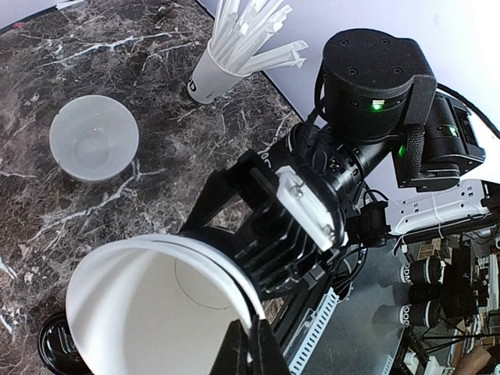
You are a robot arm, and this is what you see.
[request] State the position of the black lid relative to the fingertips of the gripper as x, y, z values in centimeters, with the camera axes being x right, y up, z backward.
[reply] -22.5, -14.0, -12.8
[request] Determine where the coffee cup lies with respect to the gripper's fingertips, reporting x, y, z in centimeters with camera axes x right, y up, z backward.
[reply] -4.6, -1.0, -3.0
